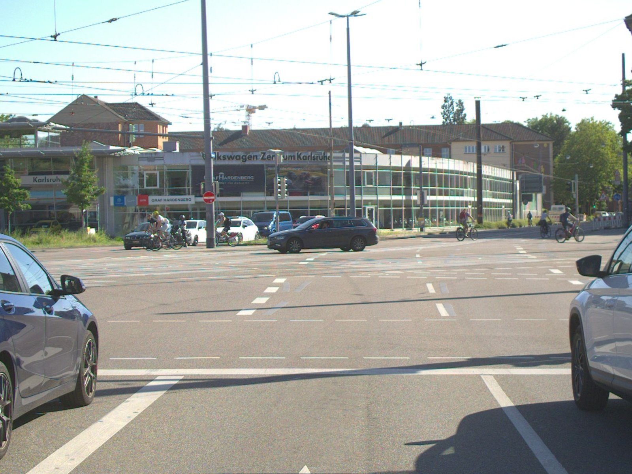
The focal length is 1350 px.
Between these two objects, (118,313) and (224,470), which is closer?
(224,470)

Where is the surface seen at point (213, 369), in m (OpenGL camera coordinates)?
(-1.05, -1.36, -13.94)

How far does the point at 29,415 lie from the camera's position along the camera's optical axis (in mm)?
9933

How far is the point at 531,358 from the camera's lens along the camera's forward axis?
1539 centimetres

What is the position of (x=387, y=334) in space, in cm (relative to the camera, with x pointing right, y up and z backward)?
(97, -132, -1842)

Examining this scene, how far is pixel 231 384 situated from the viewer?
1261 centimetres

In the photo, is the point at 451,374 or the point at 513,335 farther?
the point at 513,335

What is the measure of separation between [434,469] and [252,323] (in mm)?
12053

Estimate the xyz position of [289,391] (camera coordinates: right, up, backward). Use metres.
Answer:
(-0.23, -1.38, -12.18)

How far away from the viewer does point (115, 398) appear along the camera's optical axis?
11.7m

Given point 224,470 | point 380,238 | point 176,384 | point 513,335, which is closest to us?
point 224,470

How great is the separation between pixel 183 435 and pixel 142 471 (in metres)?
1.31

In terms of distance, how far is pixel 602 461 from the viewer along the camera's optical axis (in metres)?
8.80

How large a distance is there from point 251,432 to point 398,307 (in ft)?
46.2

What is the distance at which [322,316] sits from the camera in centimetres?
2168

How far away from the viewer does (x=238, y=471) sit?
330 inches

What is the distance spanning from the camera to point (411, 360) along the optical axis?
49.5 ft

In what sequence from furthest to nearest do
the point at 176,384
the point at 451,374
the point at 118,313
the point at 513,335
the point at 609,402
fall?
the point at 118,313, the point at 513,335, the point at 451,374, the point at 176,384, the point at 609,402

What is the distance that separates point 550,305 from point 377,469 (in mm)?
16553

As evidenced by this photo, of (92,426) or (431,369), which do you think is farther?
(431,369)

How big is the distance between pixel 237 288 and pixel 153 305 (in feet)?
14.3

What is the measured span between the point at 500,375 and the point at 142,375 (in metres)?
3.59

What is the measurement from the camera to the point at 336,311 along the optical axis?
75.4 ft
